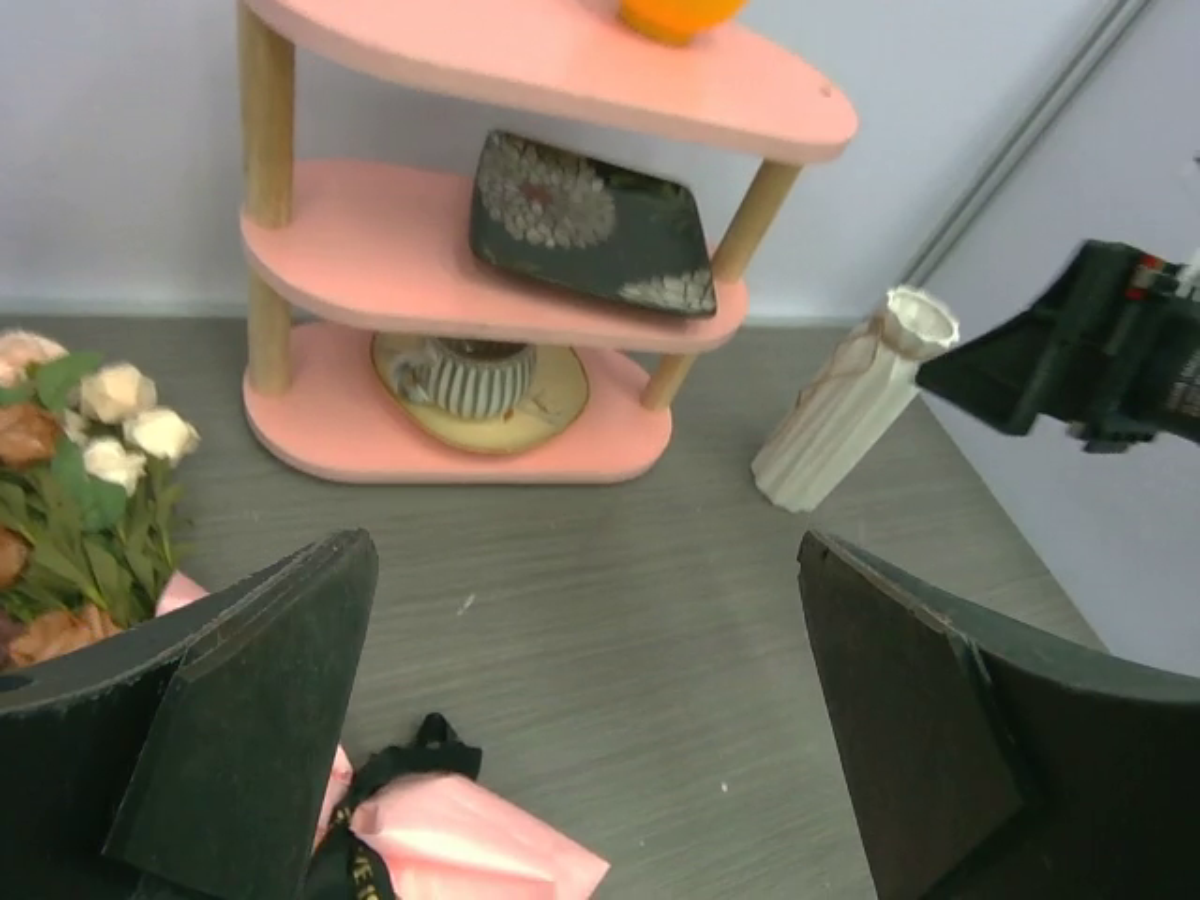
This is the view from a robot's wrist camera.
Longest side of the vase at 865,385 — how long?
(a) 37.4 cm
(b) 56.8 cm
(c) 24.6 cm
c

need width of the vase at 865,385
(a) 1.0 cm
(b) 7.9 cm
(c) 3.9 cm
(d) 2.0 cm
b

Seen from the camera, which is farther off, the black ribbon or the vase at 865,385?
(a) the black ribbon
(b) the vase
b

